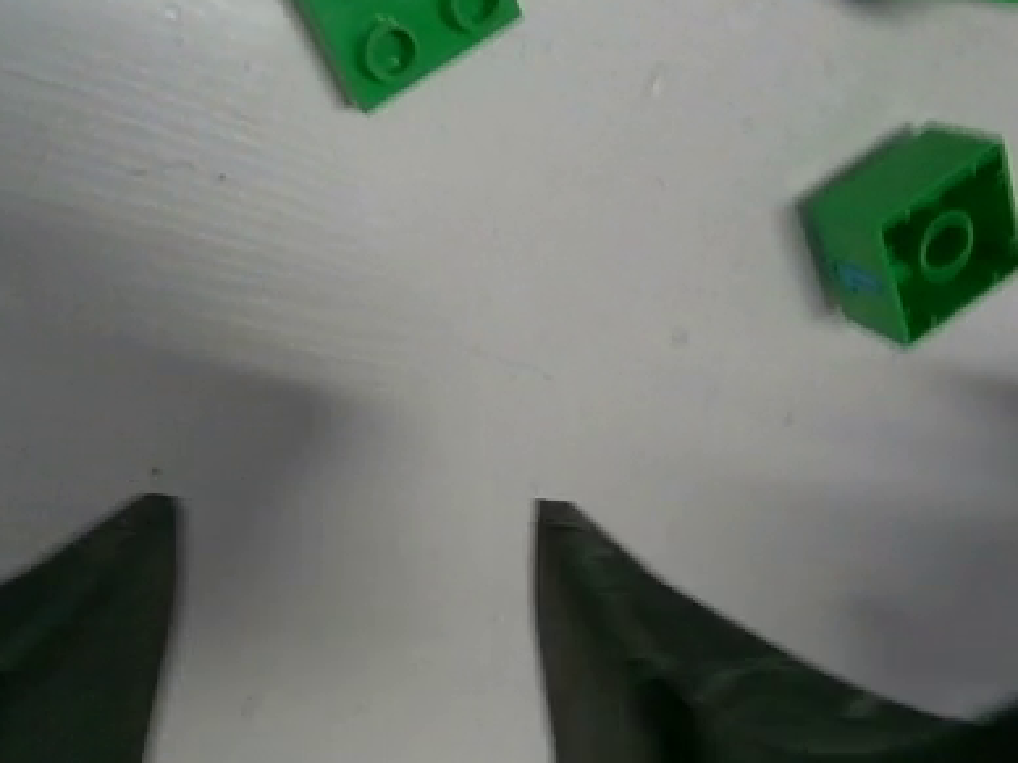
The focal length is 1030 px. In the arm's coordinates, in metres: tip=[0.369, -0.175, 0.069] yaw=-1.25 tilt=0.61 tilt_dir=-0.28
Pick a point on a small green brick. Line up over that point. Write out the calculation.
Small green brick: pixel (914, 232)
Spot straight below the gripper: (262, 398)
Gap right in the image ≈ 0.128 m
Gap up in the image ≈ 0.027 m
Image right, in the arm's axes = (cos(yaw), sin(yaw)) = (cos(-1.25), sin(-1.25)) = (0.315, -0.949)
Image up, in the arm's axes = (-sin(yaw), cos(yaw)) = (0.949, 0.315)
Move = gap right × image right + gap up × image up = 0.128 × (0.315, -0.949) + 0.027 × (0.949, 0.315) = (0.066, -0.113) m
Goal = tip + move = (0.369, -0.175) + (0.066, -0.113) = (0.435, -0.288) m
Distance to move = √(0.066² + (-0.113)²) = 0.131 m
Lined up to begin with (within 0.02 m)? 0.131 ≥ 0.02, so no
